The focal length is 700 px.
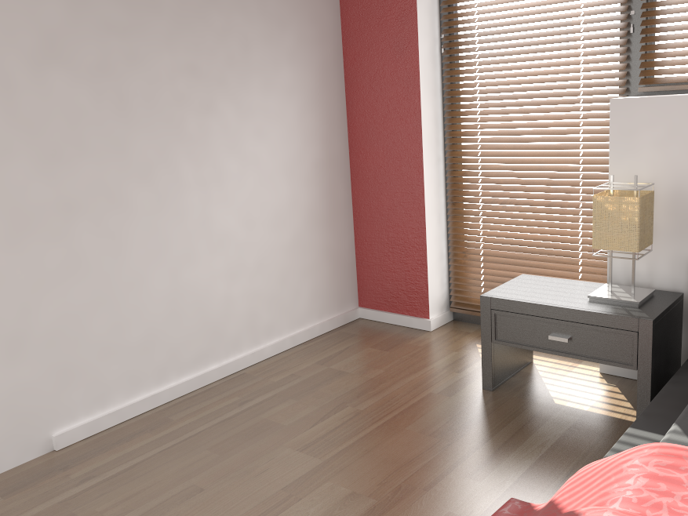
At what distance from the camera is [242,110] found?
3.30 m

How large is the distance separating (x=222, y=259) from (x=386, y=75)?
1.31 meters

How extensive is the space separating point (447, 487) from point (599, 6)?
7.27 feet

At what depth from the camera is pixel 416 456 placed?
2.50m

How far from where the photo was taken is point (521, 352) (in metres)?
3.17

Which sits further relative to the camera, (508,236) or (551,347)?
(508,236)

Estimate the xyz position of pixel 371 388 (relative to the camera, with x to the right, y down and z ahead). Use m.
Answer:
(0.12, 0.58, 3.11)

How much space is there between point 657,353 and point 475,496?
904 mm

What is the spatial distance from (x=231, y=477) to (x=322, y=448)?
35 centimetres

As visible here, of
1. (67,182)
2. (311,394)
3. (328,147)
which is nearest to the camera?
(67,182)

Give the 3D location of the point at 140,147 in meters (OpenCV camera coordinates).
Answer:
(-0.85, -0.46, 2.90)

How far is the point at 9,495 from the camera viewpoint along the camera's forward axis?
2433 millimetres

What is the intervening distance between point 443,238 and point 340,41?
47.8 inches

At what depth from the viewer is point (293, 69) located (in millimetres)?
3525

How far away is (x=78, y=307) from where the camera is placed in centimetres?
276

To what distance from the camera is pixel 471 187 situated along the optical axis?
3.67 meters

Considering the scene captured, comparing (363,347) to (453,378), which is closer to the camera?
(453,378)

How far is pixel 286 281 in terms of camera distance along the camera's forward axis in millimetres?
3638

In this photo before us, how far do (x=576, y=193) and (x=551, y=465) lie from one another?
4.67 feet

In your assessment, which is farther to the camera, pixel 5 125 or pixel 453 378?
pixel 453 378

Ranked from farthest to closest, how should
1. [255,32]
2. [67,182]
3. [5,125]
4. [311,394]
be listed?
[255,32] > [311,394] > [67,182] > [5,125]

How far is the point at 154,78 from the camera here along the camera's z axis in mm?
2918

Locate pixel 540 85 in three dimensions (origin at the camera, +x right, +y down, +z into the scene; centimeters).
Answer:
(94, -83, 332)
